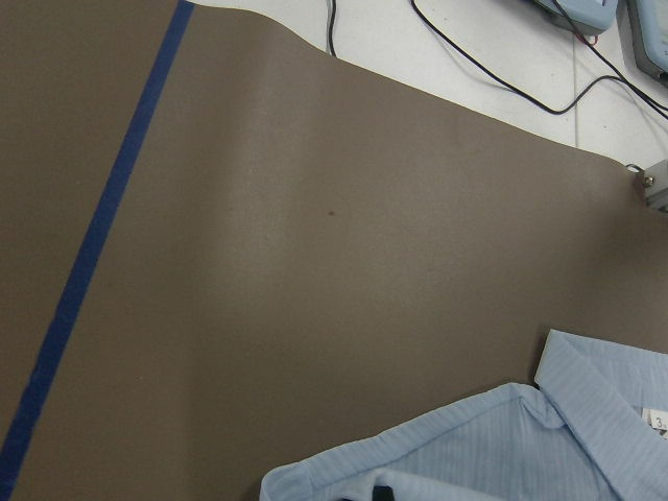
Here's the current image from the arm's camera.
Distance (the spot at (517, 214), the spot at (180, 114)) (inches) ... 9.2
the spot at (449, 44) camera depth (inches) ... 20.9
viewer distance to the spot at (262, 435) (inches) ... 9.6
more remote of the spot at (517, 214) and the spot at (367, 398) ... spot at (517, 214)
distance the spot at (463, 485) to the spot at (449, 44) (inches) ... 17.6
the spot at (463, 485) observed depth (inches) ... 10.5
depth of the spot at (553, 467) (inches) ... 11.4
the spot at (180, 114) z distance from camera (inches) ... 11.3
